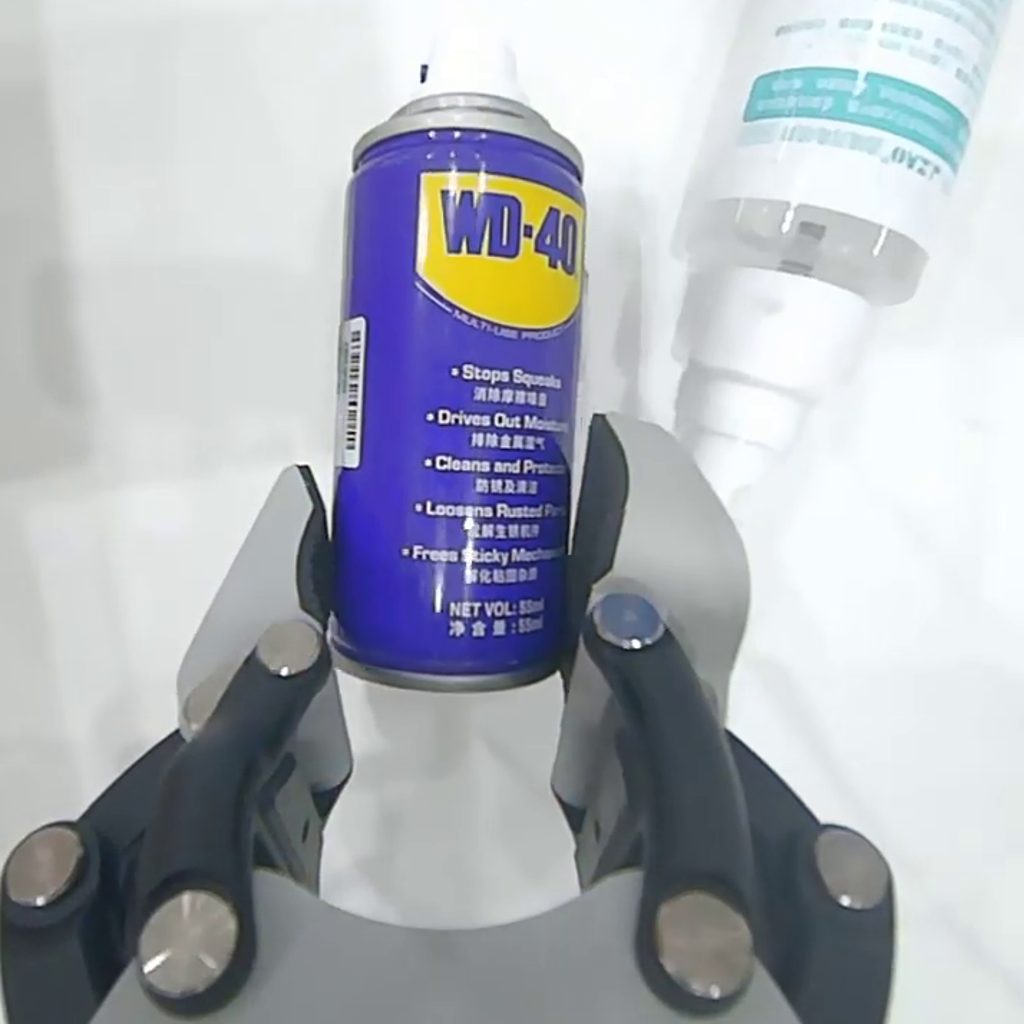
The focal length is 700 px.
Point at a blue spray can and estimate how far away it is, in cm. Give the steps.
Position in the image: (458, 387)
Edge pixels: (445, 689), (472, 94)
Apparent span = √((472 − 445)² + (689 − 94)²) = 596 px
Actual span ≈ 9.0 cm
Depth = focal length × actual span ÷ apparent span = 700 × 9.0 ÷ 596 = 10.6 cm
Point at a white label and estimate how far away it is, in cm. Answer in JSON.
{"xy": [875, 12], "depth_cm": 10.2}
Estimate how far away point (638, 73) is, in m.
0.149
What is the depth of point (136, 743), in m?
0.199
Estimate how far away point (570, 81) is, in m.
0.153
